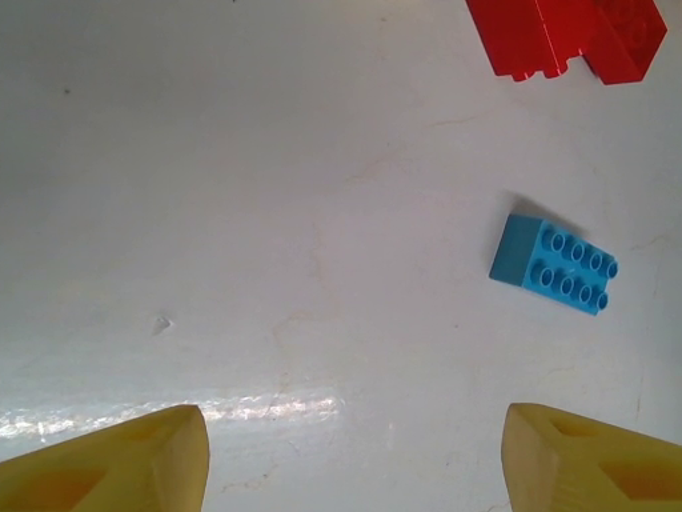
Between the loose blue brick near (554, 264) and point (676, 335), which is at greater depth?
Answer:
It's point (676, 335).
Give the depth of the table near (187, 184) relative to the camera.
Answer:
Approximately 16.2 centimeters.
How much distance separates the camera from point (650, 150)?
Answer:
Point (650, 150) sits about 29.5 centimeters away.
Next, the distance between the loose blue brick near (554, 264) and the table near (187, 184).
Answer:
Just about 16.4 centimeters.
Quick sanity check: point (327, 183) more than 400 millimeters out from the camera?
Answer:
no
